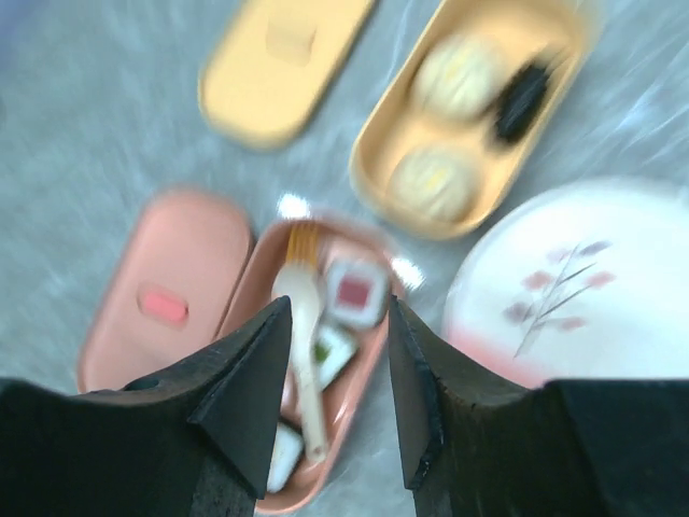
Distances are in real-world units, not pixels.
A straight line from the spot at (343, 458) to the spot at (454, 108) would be 257 mm long.
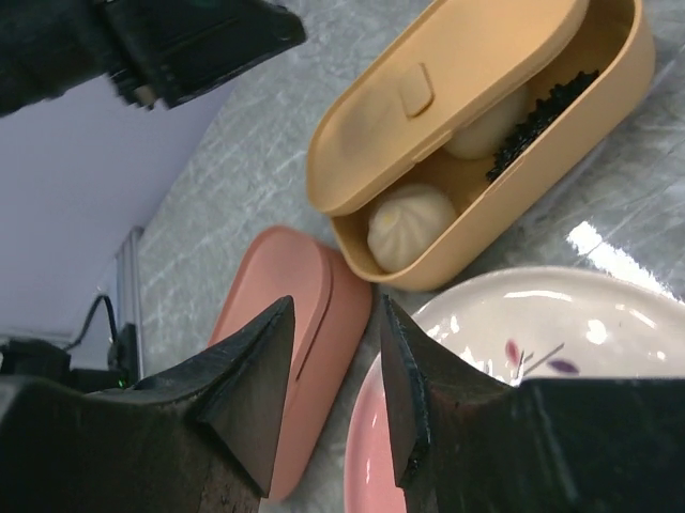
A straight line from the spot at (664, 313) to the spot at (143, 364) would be 549 mm long.
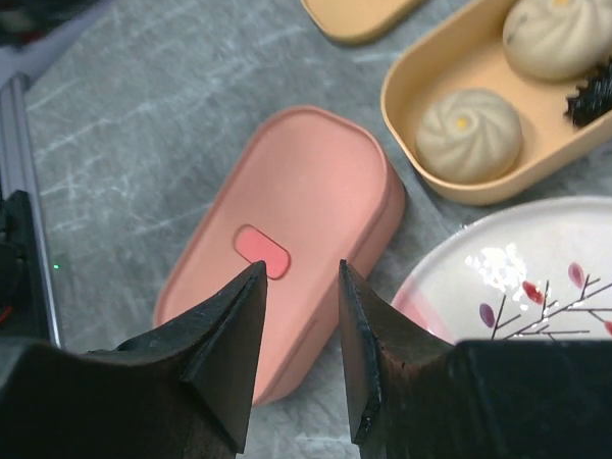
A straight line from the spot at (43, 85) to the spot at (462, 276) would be 563 mm long.
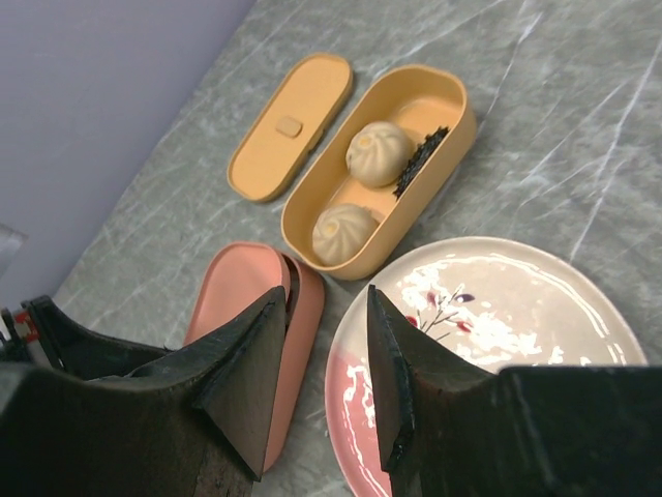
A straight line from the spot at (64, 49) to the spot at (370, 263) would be 522 mm long.
